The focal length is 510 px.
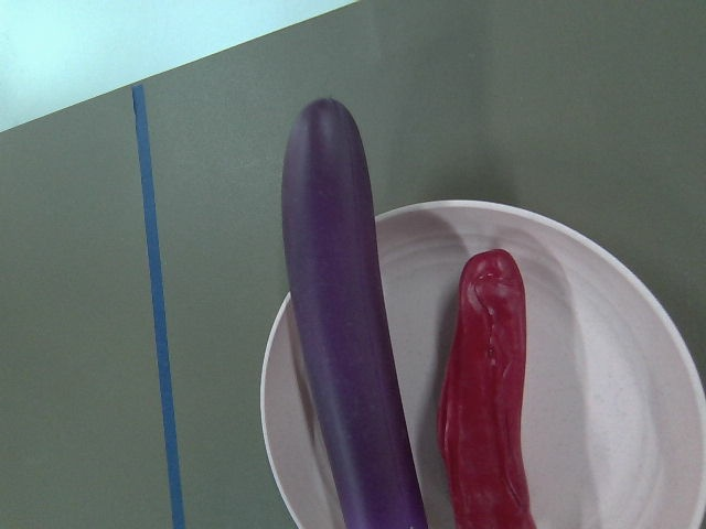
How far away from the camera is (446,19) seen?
256 mm

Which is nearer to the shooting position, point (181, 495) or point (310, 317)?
point (310, 317)

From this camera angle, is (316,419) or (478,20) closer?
(478,20)

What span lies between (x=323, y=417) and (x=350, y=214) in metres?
0.093

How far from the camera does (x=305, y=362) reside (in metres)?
0.232

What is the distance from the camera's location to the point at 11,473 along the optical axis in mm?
415

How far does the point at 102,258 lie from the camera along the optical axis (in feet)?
1.195

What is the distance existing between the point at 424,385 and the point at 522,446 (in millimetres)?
54

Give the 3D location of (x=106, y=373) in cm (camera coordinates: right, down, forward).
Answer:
(-17.6, 7.6, 36.5)

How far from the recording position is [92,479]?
0.374 m

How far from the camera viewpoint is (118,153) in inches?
13.98

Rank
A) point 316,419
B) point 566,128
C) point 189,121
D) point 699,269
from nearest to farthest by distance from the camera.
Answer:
point 699,269
point 566,128
point 316,419
point 189,121

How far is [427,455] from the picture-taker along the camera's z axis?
10.21 inches

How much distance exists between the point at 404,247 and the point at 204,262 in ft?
0.456

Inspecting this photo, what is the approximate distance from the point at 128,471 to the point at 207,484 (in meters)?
0.071

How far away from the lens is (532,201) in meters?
0.241

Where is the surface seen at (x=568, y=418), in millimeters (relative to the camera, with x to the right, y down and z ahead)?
(98, 69, 233)

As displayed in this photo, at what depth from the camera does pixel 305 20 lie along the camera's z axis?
0.952 feet

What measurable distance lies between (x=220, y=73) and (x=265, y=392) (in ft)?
0.642

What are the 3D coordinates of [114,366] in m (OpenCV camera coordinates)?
(-0.169, 0.071, 0.362)

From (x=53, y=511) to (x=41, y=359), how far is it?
0.118 meters

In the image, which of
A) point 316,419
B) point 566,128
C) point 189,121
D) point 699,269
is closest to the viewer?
point 699,269

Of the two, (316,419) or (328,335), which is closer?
(328,335)
